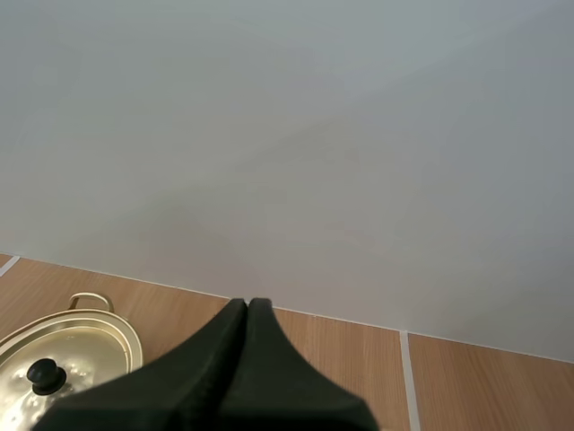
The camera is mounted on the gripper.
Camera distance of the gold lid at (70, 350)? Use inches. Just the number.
14.4
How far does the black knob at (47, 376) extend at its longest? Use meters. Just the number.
0.034
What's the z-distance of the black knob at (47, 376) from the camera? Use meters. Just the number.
0.320
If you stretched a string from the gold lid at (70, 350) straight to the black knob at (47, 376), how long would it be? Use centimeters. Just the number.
4.7
